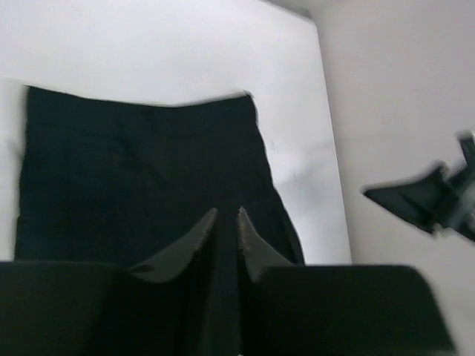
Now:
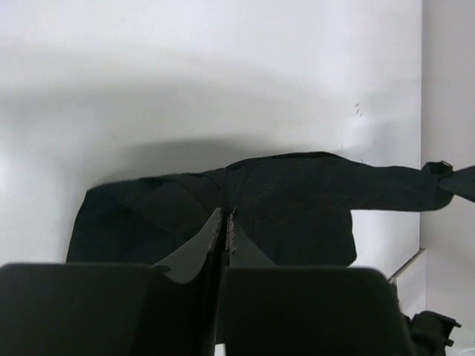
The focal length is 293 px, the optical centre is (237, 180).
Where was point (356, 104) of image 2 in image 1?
[272, 145]
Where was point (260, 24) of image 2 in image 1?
[168, 77]
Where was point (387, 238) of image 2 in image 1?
hidden
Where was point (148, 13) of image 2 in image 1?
[45, 68]
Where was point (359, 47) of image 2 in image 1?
[269, 95]
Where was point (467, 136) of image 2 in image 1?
[375, 168]
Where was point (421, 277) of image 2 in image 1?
hidden
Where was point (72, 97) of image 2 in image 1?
out of view
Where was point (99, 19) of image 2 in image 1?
out of view
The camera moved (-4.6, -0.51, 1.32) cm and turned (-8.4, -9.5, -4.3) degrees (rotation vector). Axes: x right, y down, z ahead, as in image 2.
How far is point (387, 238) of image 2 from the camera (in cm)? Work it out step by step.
In image 1: hidden, so can't triangulate
Depth: about 65.2 cm
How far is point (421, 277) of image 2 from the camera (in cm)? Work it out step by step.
In image 1: hidden, so can't triangulate
Depth: about 80.1 cm
